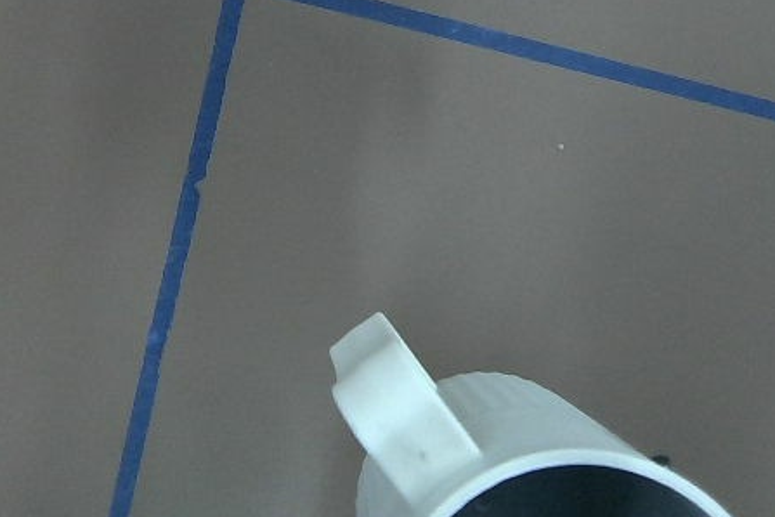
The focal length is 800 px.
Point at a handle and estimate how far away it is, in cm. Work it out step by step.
Pixel: (389, 399)
Edges: (354, 434), (433, 380)
Span in the image = sqrt((433 - 354)^2 + (434 - 380)^2) = 96 px
Actual span ≈ 2.2 cm
Depth = focal length * actual span / span in the image = 800 * 2.2 / 96 = 18.3 cm
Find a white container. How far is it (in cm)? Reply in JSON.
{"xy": [489, 476], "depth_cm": 15.7}
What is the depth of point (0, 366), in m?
0.396
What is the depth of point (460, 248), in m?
0.424
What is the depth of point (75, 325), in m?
0.399
